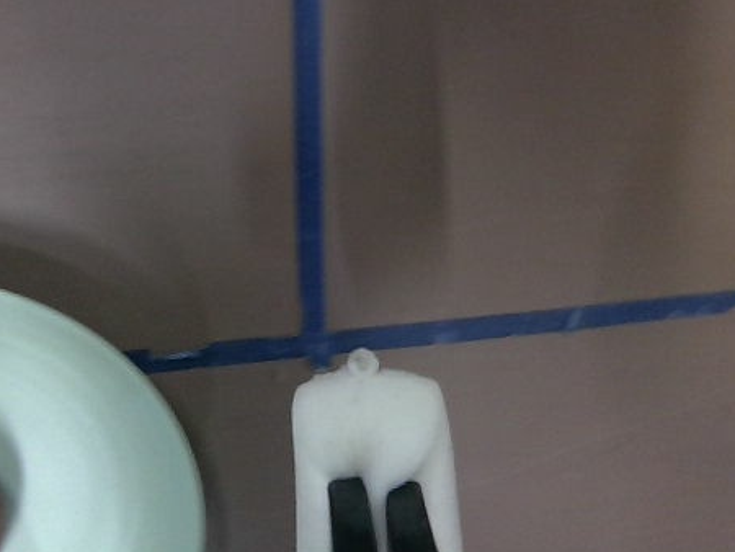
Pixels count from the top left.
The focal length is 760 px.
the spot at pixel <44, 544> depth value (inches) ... 11
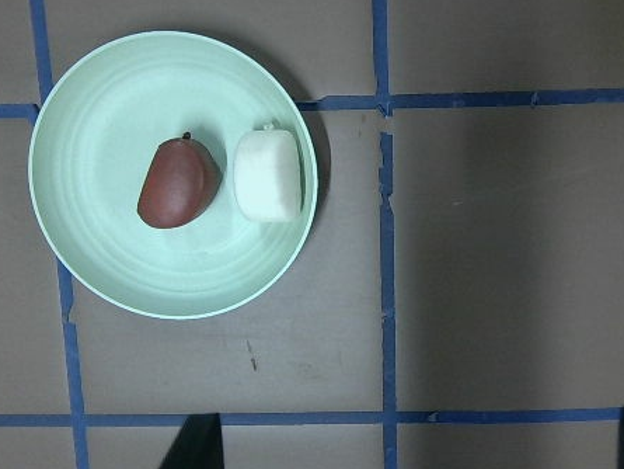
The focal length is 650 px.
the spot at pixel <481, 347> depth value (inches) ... 19
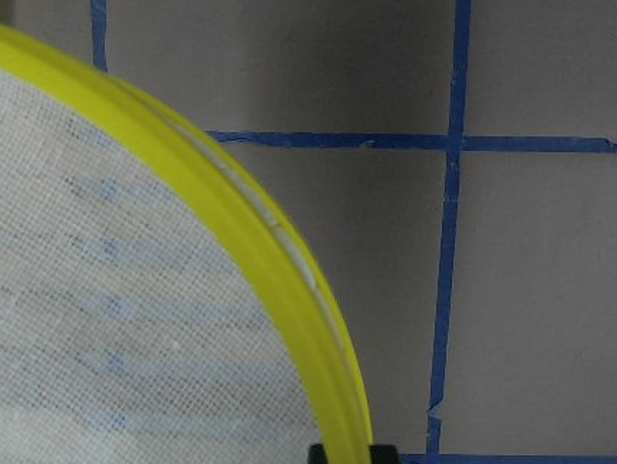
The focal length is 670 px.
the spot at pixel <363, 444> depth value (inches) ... 5
